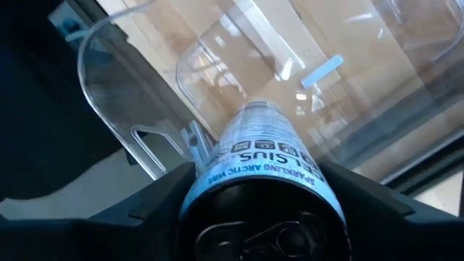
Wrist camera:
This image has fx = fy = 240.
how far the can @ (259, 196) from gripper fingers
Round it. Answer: Roughly 0.04 m
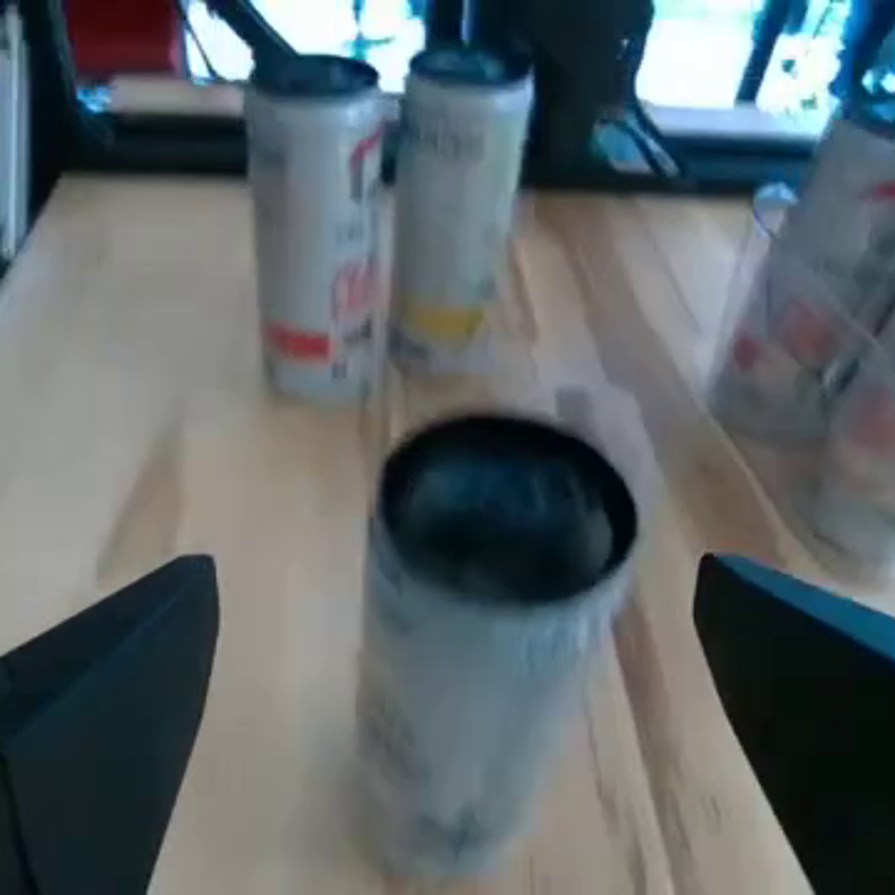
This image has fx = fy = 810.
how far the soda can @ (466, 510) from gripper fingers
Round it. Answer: Roughly 0.06 m
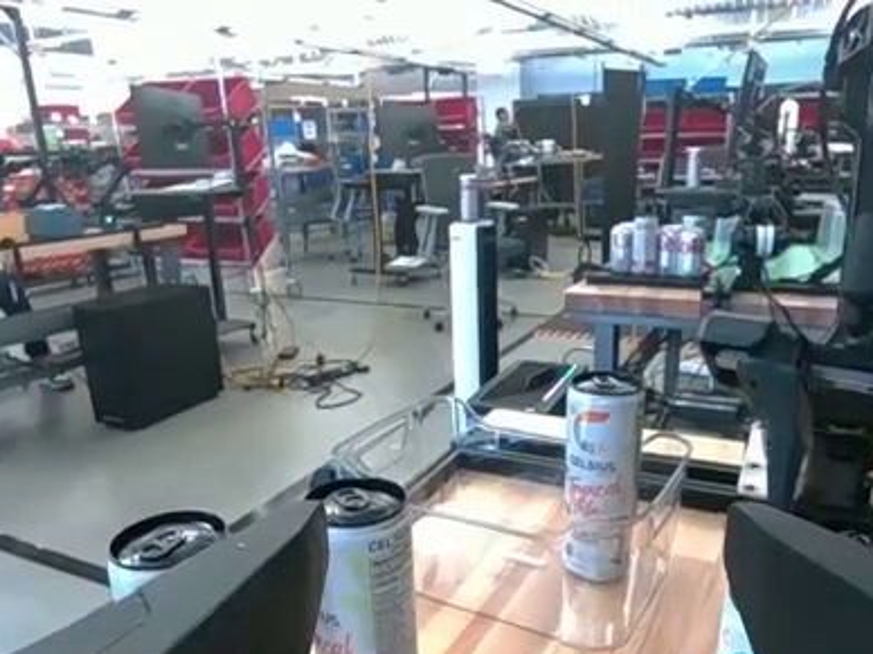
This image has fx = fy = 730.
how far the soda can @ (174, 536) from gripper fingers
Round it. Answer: Roughly 0.29 m
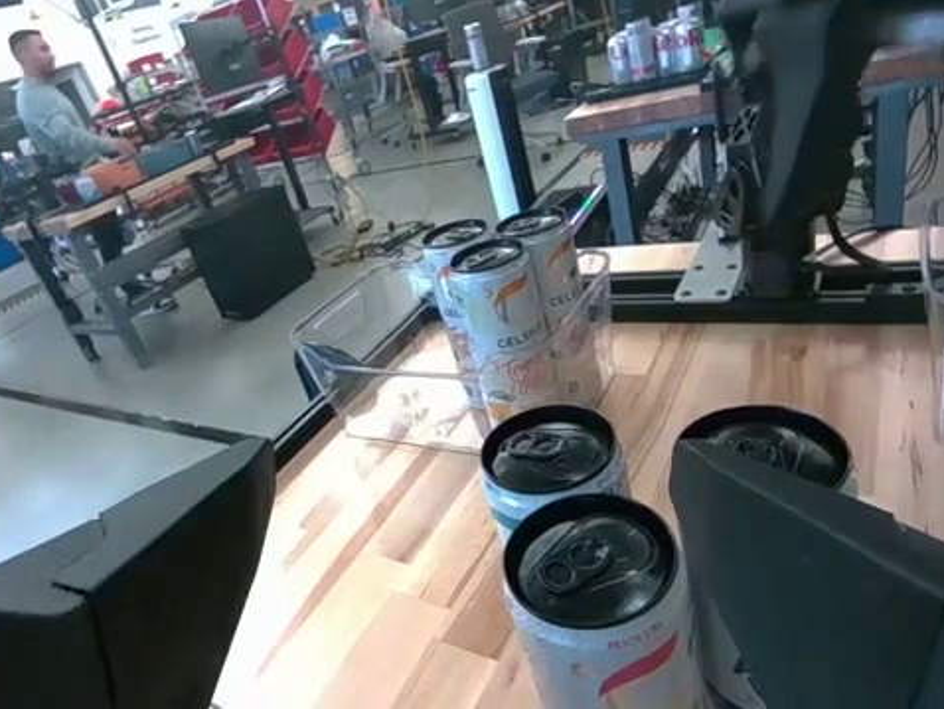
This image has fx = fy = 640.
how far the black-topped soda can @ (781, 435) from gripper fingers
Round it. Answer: Roughly 0.16 m
